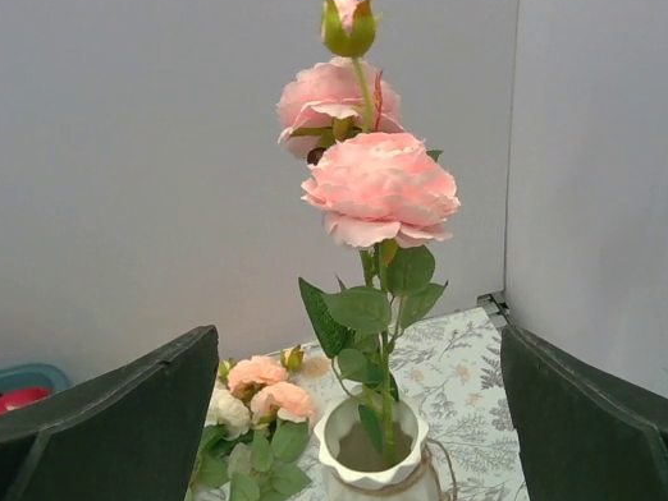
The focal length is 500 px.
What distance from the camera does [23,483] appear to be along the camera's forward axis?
2.59 inches

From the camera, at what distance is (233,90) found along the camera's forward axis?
0.510 meters

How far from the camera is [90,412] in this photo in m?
0.084

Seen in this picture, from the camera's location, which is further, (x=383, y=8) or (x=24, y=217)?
(x=24, y=217)

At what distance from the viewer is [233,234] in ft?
1.967

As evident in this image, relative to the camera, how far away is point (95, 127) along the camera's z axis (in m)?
0.510

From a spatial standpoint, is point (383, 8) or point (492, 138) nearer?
point (383, 8)

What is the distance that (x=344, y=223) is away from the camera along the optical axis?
0.782ft

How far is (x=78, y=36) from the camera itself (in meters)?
0.466

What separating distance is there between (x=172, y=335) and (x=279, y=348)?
0.144 m

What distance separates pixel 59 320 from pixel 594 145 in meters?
0.620

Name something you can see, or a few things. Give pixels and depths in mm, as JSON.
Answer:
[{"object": "rose", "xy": [381, 191], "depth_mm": 229}]

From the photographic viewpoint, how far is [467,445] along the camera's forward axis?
0.537m

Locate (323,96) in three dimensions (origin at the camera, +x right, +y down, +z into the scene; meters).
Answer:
(-0.006, -0.083, 0.275)

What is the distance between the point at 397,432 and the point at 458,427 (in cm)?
27.1

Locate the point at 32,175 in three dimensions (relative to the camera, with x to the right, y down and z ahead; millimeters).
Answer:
(-304, -75, 525)

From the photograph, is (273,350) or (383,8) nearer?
(383,8)

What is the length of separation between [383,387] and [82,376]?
0.521 metres
